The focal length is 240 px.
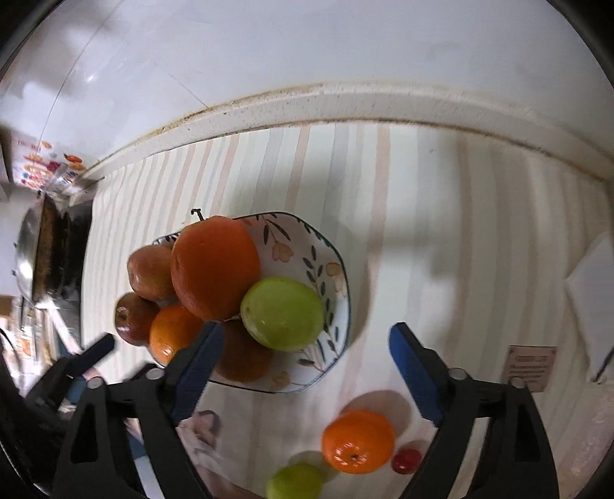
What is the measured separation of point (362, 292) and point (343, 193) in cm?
9.1

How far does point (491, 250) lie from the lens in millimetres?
162

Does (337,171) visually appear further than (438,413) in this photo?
Yes

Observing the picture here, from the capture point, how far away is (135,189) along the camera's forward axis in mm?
336

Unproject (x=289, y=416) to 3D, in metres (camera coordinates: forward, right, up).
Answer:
(0.201, -0.016, -0.156)

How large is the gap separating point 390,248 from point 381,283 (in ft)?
0.102

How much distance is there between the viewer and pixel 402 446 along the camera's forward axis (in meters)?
0.161

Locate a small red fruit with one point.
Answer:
(406, 460)

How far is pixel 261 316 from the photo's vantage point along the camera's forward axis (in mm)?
149

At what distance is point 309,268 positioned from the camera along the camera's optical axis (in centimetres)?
20.2

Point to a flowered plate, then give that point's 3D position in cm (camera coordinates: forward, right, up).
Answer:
[338, 268], at (17.6, 2.4, -0.6)

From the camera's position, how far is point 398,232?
0.193 m

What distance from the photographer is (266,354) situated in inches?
6.87

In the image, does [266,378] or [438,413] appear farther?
[266,378]

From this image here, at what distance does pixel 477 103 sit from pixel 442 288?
0.178 metres

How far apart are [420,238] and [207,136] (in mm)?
300

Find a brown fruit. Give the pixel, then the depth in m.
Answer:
(242, 357), 0.166 m

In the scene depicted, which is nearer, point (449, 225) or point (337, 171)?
point (449, 225)

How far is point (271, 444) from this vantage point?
0.660 ft

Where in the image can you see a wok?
(37, 253)

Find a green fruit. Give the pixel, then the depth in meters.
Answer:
(283, 313), 0.149 meters

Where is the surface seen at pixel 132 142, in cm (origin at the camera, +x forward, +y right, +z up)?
(30.0, -31.0, 21.1)
